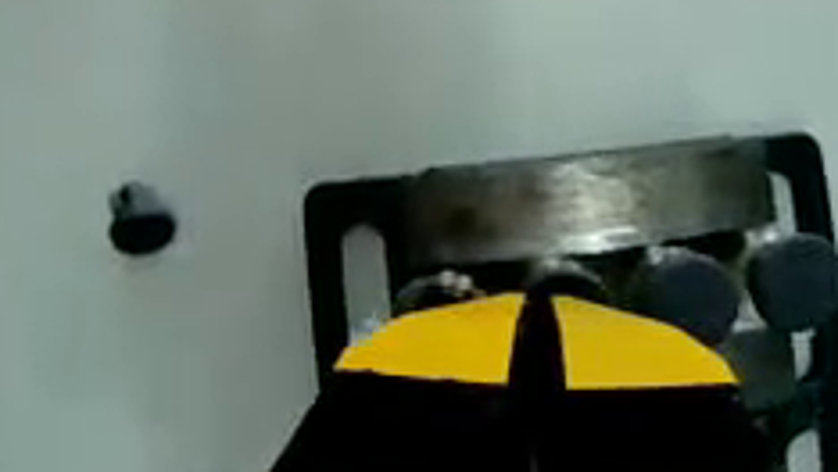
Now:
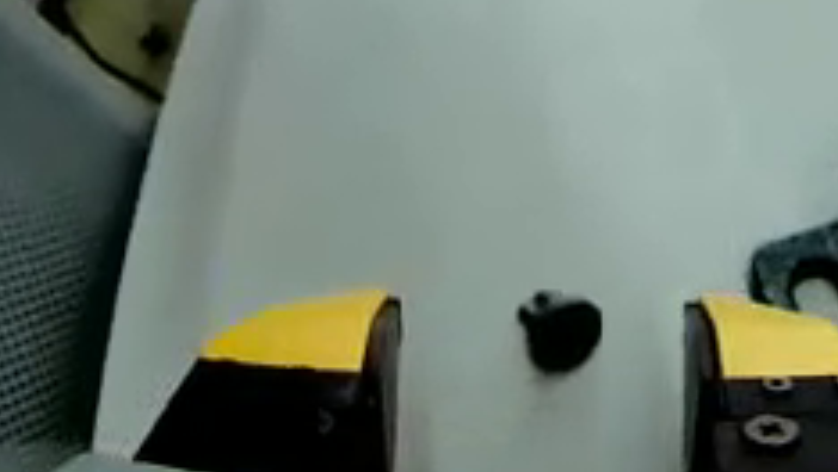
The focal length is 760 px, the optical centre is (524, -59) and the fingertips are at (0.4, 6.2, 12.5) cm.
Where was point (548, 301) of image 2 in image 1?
[132, 199]
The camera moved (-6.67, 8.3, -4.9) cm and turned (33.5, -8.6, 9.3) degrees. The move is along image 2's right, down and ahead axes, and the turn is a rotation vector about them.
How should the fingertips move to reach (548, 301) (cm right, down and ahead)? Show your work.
Match in image 1: (132, 199)
Lens distortion: large, but it has little effect on this depth
Corrected for the turn = (132, 199) rotated by (-33.5, 8.6, -9.3) degrees = (212, 959)
Disparity in y = 959 - 301 = 658 px
Pixels from centre = 959 - (-59) = 1018 px
Depth = (focal length · move down - pixels from centre · move ahead) / disparity = (760 · 8.3 - 1018 · (-4.9)) / 658 = (6308 - (-4988.2)) / 658 = 11296.2 / 658 = 17.2 cm
Right of the camera ≈ 0.6 cm
Down from the camera ≈ 8.8 cm
From the fingertips = (right, down, depth) - fingertips = (0.6, 8.8, 17.2) - (0.4, 6.2, 12.5) = (0.2, 2.6, 4.7) cm
Between the fingers? no
